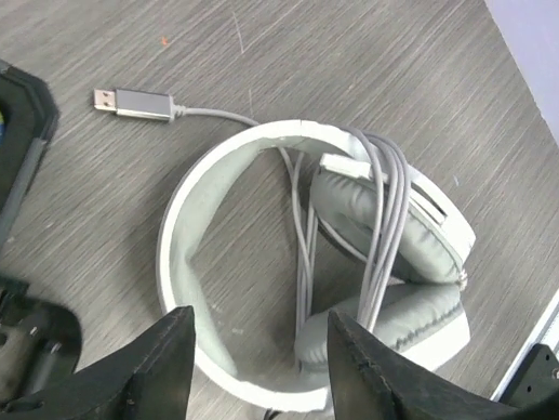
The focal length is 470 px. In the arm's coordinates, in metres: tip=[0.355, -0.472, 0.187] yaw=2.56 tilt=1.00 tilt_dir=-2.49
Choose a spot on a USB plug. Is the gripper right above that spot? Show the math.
USB plug: at (133, 104)
Going straight down, the gripper lands at: (145, 301)
Gap right in the picture ~ -0.011 m
Gap up in the picture ~ 0.121 m
Picture right, in the arm's axes = (cos(yaw), sin(yaw)) = (cos(2.56), sin(2.56)) = (-0.836, 0.549)
Picture up, in the arm's axes = (-sin(yaw), cos(yaw)) = (-0.549, -0.836)
Move = gap right * picture right + gap up * picture up = -0.011 * (-0.836, 0.549) + 0.121 * (-0.549, -0.836) = (-0.057, -0.107) m
New position = tip + move = (0.355, -0.472) + (-0.057, -0.107) = (0.298, -0.579) m
Length of the move = sqrt((-0.057)**2 + (-0.107)**2) = 0.121 m
Lined up (within 0.02 m)? 0.121 >= 0.02, so no
